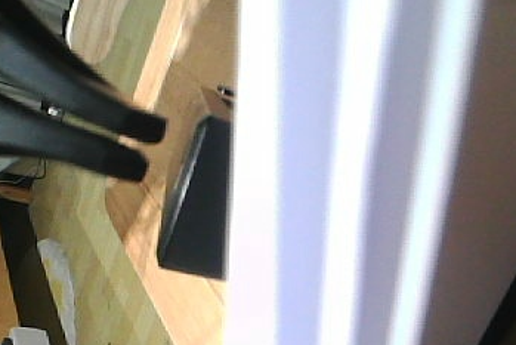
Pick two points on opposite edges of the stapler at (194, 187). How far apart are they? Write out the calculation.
Real span ≈ 2.9 cm
Edge pixels: (190, 274), (198, 123)
Apparent span = √((198 − 190)² + (274 − 123)²) = 151 px
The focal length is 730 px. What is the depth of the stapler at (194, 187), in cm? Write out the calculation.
Depth = focal length × real span / apparent span = 730 × 2.9 / 151 = 14.0 cm
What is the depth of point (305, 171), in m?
0.061
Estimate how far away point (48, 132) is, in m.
0.144
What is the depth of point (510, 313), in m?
0.182
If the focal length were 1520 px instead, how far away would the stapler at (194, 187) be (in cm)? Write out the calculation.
Depth = focal length × real span / apparent span = 1520 × 2.9 / 151 = 29.2 cm
